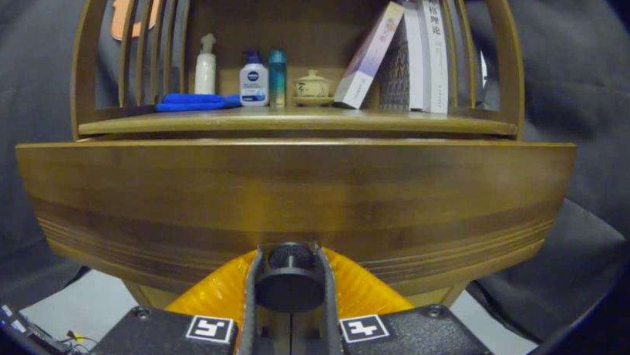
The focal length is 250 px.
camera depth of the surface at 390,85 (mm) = 448
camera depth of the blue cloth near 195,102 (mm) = 371
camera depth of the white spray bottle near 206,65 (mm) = 431
